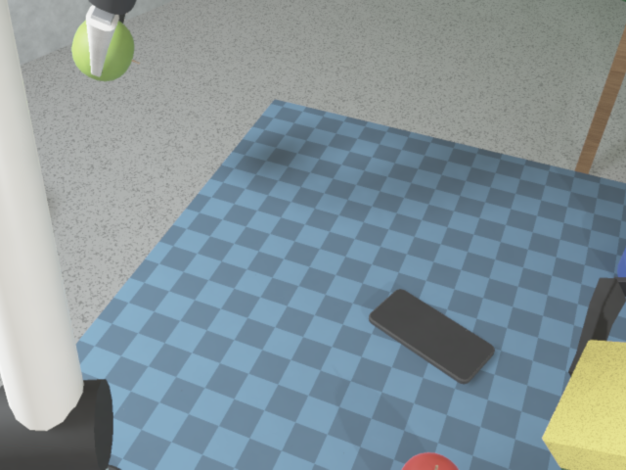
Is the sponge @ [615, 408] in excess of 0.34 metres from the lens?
yes

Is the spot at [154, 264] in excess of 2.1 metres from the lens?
no

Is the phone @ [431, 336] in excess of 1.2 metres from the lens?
no

